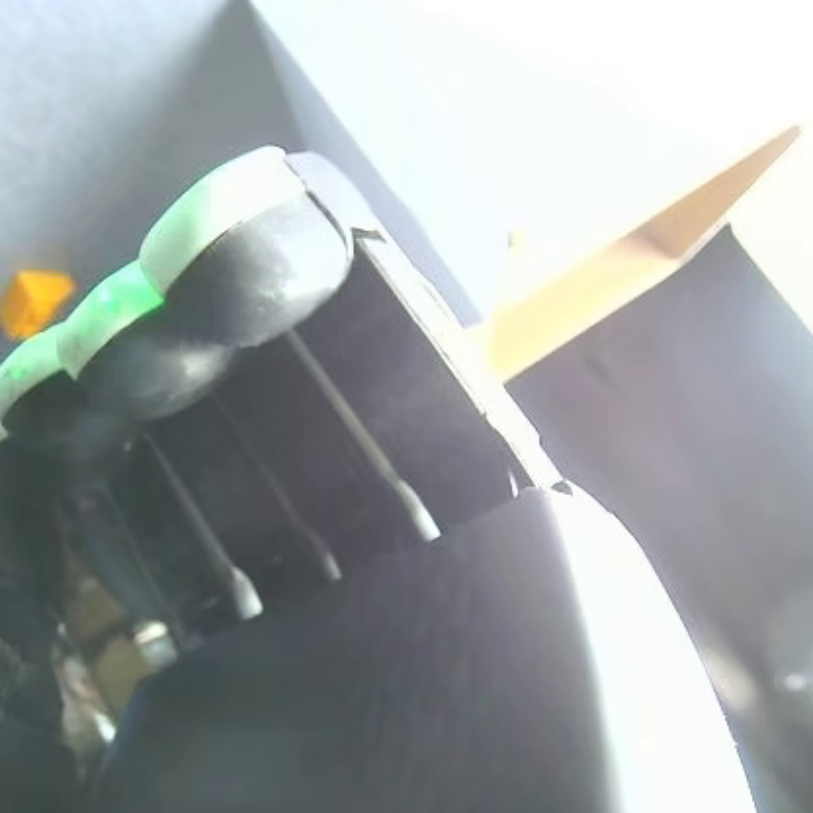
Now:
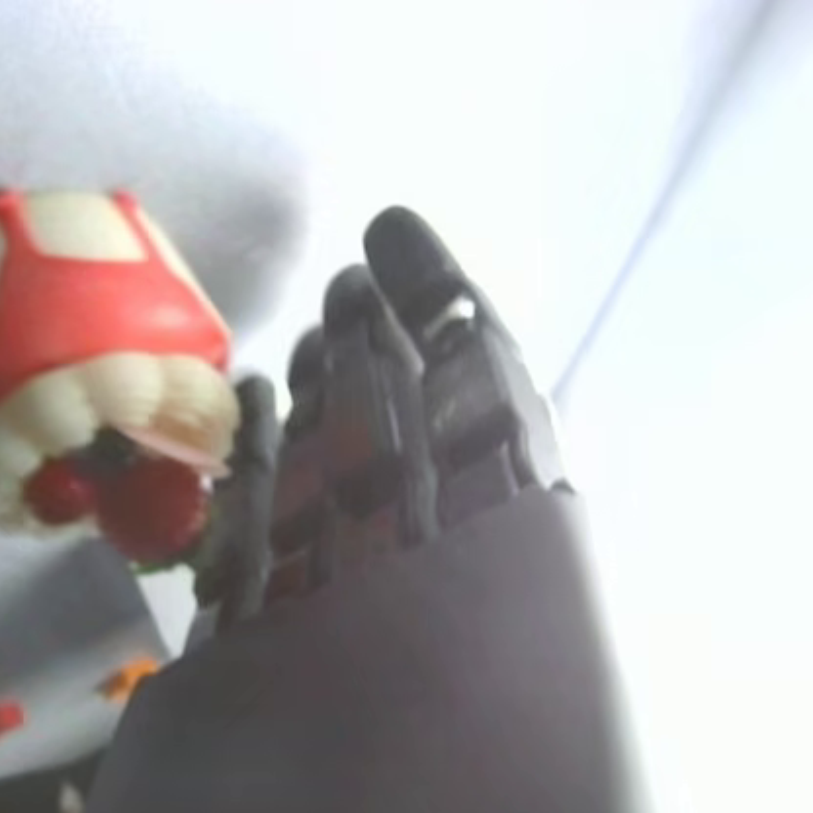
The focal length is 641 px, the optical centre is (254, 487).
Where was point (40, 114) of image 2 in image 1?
out of view
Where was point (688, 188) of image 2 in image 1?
out of view
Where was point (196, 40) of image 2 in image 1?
out of view
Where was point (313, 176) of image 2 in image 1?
out of view
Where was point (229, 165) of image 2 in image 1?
out of view
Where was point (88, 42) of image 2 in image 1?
out of view
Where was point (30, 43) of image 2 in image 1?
out of view
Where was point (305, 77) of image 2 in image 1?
out of view
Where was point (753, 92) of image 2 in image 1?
out of view
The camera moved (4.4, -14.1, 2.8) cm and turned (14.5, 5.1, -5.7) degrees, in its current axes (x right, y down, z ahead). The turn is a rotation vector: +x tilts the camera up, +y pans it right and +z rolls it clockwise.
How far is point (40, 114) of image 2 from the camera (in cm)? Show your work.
Match in image 1: out of view, so can't triangulate
Estimated depth ≈ 11.4 cm
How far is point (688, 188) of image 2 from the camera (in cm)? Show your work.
Match in image 1: out of view, so can't triangulate
Estimated depth ≈ 26.0 cm
